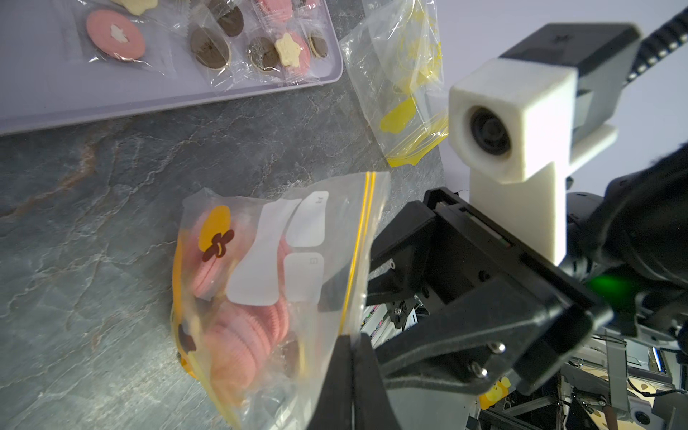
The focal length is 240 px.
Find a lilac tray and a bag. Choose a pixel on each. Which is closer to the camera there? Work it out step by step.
Lilac tray: pixel (113, 87), depth ~ 17.6 cm
Bag: pixel (390, 48), depth ~ 33.0 cm
Compare the depths: 17.6 < 33.0
Closer to the camera: lilac tray
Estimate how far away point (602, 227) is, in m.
0.118
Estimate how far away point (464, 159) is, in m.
0.092
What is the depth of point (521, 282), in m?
0.097
